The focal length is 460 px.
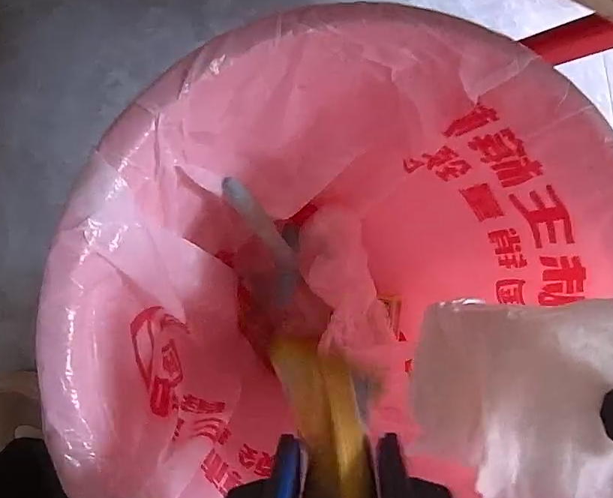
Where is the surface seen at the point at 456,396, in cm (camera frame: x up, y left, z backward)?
(-5.3, -5.5, -15.6)

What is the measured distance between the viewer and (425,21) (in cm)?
15.6

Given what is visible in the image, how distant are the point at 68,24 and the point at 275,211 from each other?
1.126ft

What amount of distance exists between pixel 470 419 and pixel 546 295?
0.389ft

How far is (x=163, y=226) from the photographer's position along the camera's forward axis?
0.18 metres

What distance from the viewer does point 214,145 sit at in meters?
0.18

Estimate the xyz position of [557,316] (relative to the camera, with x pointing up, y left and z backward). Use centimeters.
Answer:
(-1.8, -7.7, -12.7)

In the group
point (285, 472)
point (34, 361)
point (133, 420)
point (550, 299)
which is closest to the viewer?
point (285, 472)

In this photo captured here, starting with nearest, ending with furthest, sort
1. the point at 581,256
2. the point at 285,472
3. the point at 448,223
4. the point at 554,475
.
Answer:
the point at 285,472 < the point at 554,475 < the point at 581,256 < the point at 448,223

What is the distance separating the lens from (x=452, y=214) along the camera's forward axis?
0.27 metres

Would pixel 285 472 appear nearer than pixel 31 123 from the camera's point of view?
Yes

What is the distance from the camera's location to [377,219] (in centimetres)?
32.1

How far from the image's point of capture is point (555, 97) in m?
0.17

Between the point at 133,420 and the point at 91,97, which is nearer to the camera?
the point at 133,420

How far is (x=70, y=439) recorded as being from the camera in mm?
117

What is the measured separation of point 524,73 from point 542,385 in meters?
0.12

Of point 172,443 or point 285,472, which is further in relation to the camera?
point 172,443

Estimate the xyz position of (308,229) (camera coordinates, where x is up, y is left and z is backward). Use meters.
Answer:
(0.014, -0.001, -0.317)

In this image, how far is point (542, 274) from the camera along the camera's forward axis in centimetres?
23.4

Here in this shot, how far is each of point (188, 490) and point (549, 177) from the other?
217mm

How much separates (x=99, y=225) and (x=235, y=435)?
165 mm

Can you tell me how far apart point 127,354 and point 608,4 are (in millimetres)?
187

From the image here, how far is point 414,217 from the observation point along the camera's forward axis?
11.63 inches
